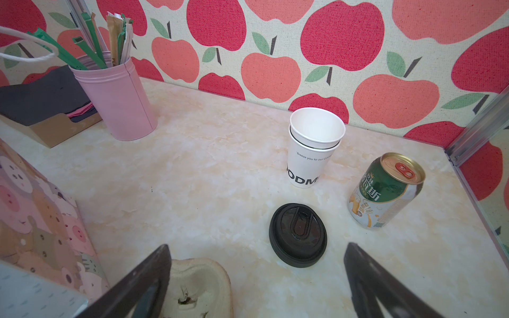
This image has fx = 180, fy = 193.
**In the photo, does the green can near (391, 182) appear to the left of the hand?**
No.

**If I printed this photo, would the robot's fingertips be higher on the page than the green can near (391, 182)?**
No.

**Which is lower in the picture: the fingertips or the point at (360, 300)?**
The point at (360, 300).

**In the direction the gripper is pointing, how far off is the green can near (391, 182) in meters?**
0.130

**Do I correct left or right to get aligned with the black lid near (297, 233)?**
right

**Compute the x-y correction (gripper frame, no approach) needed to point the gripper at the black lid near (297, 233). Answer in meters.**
0.063 right / 0.135 down

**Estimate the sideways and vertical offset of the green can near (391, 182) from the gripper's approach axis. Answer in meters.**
0.180 right / 0.054 down

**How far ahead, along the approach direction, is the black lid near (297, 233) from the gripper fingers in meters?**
0.124

